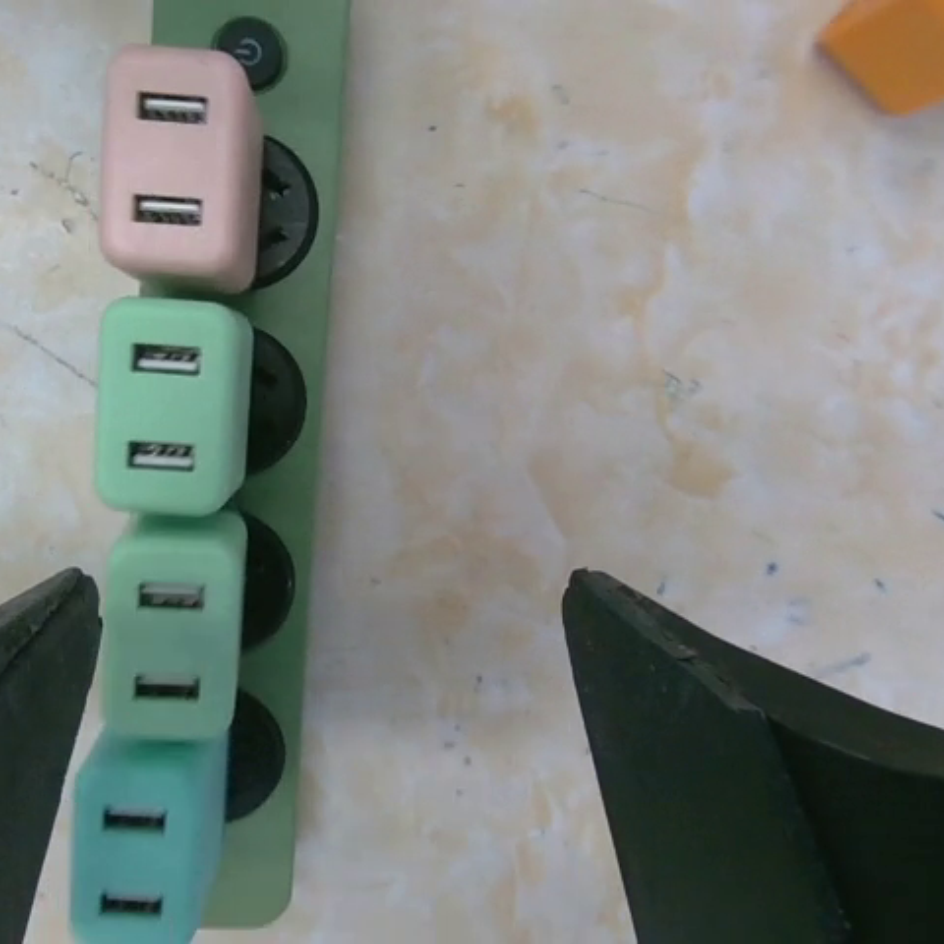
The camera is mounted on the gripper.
> How far ahead, along the approach direction, is the power button from the gripper fingers? In inches, please.
4.7 in
> Tell me the sideways distance I'd have to cover to line up with the power button. In inches, please.
left by 0.7 in
